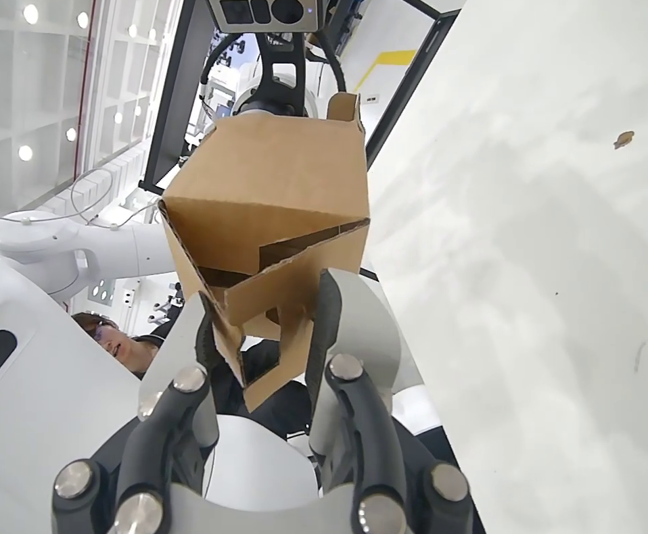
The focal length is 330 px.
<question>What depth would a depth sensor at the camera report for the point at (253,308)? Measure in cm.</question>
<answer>About 12.0 cm.</answer>
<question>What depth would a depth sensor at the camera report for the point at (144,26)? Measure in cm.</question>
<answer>About 451.8 cm.</answer>
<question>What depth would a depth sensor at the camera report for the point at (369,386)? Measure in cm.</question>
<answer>About 8.0 cm.</answer>
